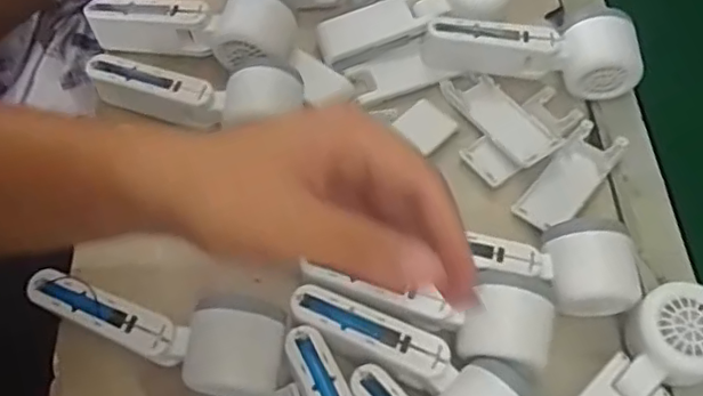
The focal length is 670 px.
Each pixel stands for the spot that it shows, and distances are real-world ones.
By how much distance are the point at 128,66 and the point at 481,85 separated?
0.284 metres

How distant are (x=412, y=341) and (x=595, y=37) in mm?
281

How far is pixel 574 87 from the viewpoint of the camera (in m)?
0.543

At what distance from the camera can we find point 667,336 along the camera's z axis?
427mm

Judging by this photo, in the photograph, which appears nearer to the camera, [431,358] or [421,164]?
[421,164]

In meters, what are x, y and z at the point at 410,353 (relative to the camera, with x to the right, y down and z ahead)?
(0.036, 0.094, 0.418)

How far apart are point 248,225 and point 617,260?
28.3 centimetres

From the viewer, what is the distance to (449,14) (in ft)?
1.792

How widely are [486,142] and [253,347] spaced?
24.8 cm

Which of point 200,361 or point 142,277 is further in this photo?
point 142,277

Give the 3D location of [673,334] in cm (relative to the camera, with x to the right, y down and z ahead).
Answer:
(19.8, 8.3, 42.7)

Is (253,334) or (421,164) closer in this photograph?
(421,164)

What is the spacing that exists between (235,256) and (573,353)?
280 millimetres

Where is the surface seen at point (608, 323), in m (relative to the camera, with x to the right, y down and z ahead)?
(0.177, 0.086, 0.477)

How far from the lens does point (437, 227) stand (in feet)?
0.945

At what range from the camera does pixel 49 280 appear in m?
0.428

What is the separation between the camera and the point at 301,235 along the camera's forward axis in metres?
0.258

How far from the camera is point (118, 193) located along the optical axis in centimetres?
29.7

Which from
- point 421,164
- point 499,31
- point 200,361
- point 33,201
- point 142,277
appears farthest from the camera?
point 499,31

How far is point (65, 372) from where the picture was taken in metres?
0.439

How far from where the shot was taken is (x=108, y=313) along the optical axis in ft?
1.372

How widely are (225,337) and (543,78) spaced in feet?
1.091

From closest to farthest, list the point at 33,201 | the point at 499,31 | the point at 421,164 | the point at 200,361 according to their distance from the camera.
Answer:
the point at 421,164, the point at 33,201, the point at 200,361, the point at 499,31
